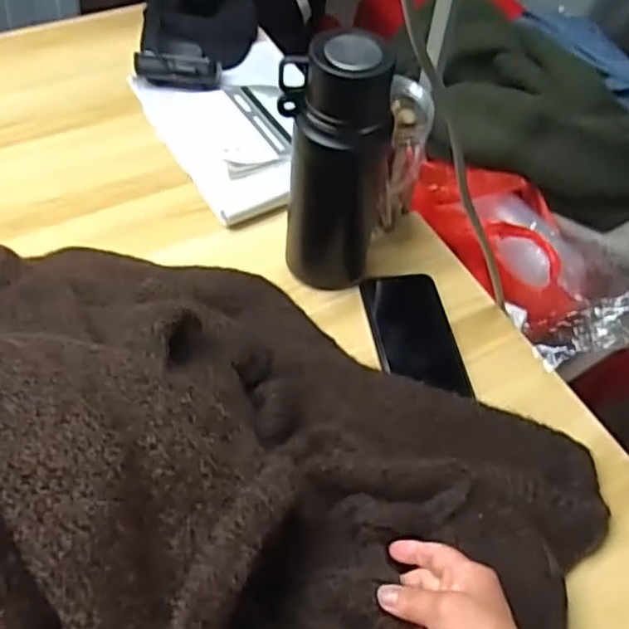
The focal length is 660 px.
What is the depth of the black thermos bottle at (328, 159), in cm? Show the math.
Edges: (338, 29), (330, 289)
True span ≈ 23.3 cm
Span in the image = sqrt((338 - 330)^2 + (289 - 29)^2) = 260 px
Distance = focal length * true span / span in the image = 660 * 23.3 / 260 = 59.1 cm
